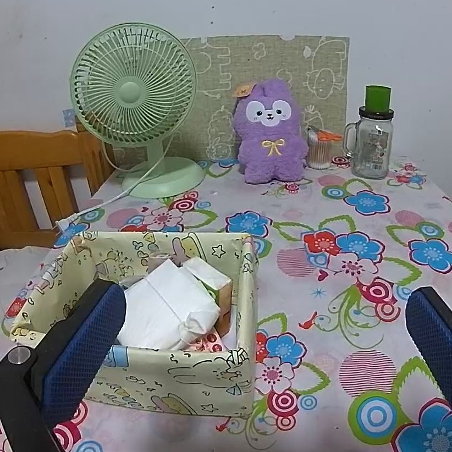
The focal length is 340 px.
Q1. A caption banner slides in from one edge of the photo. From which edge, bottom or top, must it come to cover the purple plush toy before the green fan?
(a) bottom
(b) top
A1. a

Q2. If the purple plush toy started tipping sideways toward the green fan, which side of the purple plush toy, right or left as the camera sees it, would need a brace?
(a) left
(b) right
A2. a

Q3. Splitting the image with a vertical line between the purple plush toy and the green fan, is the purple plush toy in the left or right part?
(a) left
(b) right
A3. b

